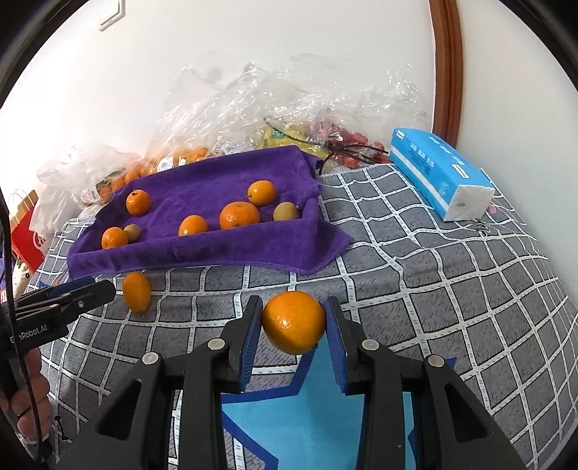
<question>Teleop here, how wide is the large orange @ (293, 319) so I can set the jaws in centimetres?</question>
<answer>3.2 cm</answer>
<question>Distance of the purple towel @ (302, 245) from the lens in centimetres?</question>
<answer>18.9 cm</answer>
<question>What distance separates the patterned grey cover @ (472, 293) from the camera in centimetres?</question>
<answer>14.1 cm</answer>
